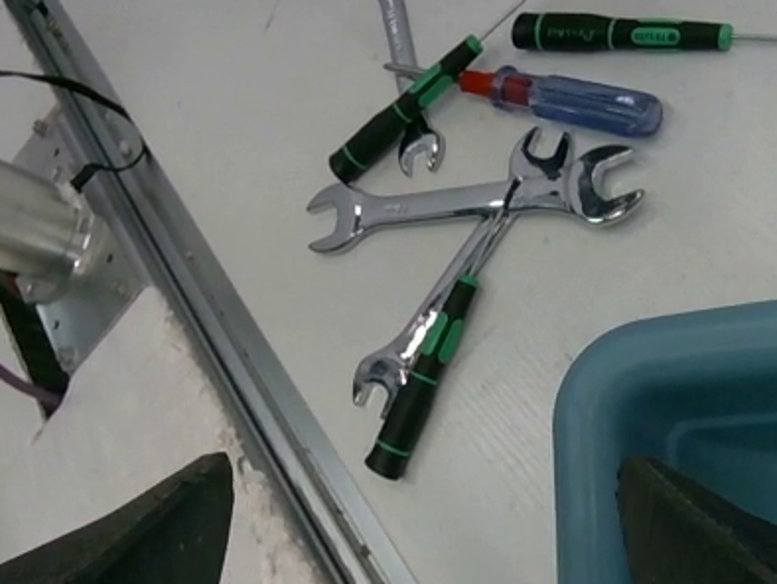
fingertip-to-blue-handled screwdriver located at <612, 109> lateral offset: 7.9 centimetres right.
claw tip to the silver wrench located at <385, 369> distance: 22.2 centimetres.
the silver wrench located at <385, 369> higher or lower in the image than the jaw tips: Higher.
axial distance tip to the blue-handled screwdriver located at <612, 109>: 20.8 centimetres.
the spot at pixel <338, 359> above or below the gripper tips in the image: Above.
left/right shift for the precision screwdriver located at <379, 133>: 2.2 centimetres left.
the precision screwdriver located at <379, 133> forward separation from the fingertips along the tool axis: 25.9 centimetres.
